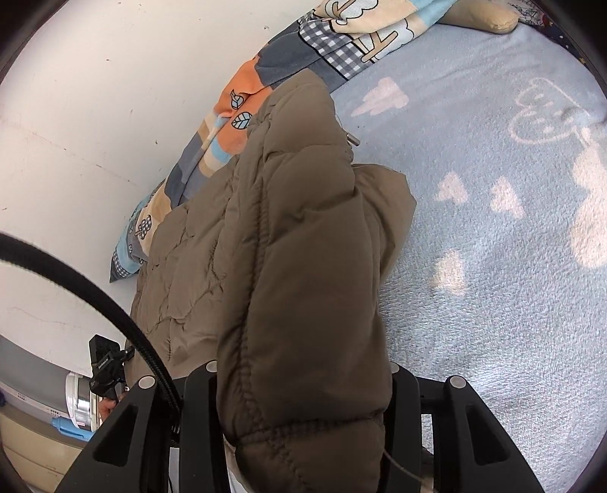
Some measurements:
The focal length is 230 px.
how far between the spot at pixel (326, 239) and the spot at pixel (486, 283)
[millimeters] It comes to 108 millimetres.
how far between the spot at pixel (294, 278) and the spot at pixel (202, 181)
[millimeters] It comes to 546 millimetres.
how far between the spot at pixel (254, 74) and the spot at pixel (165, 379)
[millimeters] It comes to 490 millimetres.
